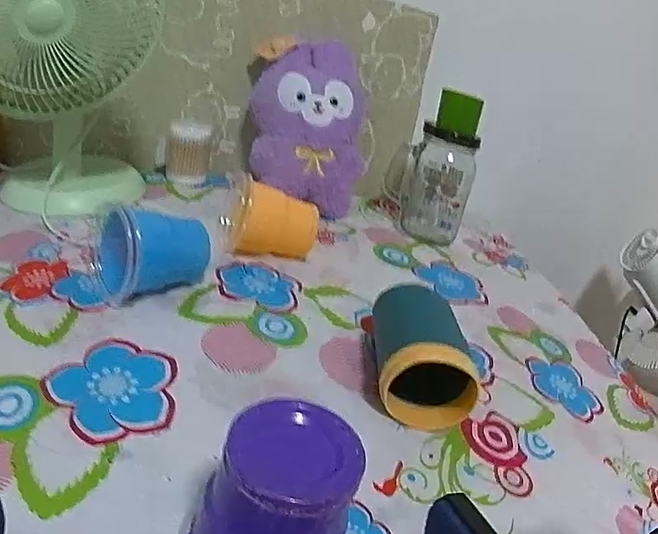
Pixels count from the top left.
**Question:** Distance of point (245, 373) from the lens? I need it in mm.
**Answer:** 332

**Question:** What distance is point (224, 10) from the camera at? I need it in mm.
**Answer:** 587

**Question:** am i right that point (124, 260) is further from camera than point (254, 134)
Yes or no?
**Answer:** no

**Question:** Could you estimate how far point (532, 392) is from the camera? I need it in mm.
**Answer:** 398

**Question:** What depth would a depth sensor at the camera report for point (7, 413)? I need it in mm.
**Answer:** 244

**Question:** Along the viewing direction, how far away is point (542, 400)? I need it in mm.
**Answer:** 391

